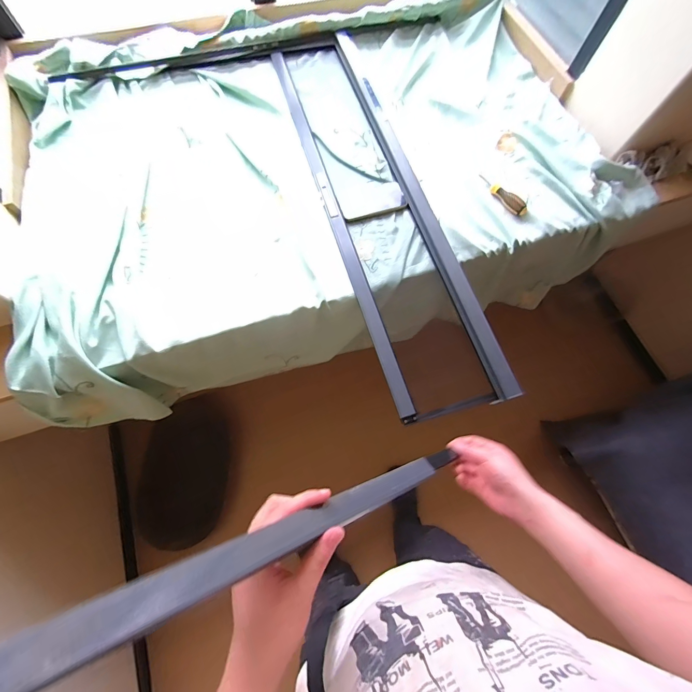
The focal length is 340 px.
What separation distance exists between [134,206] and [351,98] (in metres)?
0.637

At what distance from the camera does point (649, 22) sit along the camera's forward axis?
88.1 centimetres

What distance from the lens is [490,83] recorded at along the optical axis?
96.3 cm

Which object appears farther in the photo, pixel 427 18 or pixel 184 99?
pixel 427 18

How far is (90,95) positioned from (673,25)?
147.9 cm

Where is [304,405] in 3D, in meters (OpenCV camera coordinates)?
(-0.174, 0.249, 1.400)

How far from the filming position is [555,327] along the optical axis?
63.76 inches

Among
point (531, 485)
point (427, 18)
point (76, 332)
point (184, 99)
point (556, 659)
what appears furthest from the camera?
point (427, 18)

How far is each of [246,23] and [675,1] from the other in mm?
1111

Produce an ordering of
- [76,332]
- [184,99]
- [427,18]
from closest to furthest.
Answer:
1. [76,332]
2. [184,99]
3. [427,18]

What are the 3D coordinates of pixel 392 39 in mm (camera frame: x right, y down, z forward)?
(141, -920, 1010)

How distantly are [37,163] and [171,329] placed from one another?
55.9cm

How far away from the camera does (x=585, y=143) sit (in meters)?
0.881

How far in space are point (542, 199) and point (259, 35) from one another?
36.47 inches

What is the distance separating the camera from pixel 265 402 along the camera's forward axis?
4.466ft

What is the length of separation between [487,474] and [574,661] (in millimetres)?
260

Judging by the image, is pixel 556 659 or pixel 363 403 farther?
pixel 363 403

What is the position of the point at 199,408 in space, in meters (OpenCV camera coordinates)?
(-0.577, 0.245, 1.322)

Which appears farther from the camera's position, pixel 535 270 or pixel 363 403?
pixel 363 403

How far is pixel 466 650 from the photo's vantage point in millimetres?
291

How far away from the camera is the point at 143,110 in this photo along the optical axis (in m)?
0.899

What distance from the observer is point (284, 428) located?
4.534ft

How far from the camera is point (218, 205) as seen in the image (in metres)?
0.808
